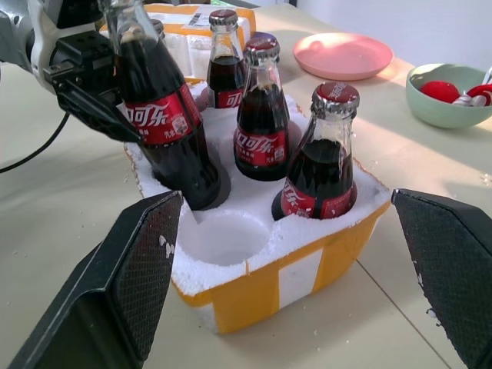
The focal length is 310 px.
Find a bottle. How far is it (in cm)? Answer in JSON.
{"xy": [157, 99], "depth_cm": 21.2}
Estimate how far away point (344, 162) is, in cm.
20.7
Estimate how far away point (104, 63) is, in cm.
25.0
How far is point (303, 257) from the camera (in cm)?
21.2
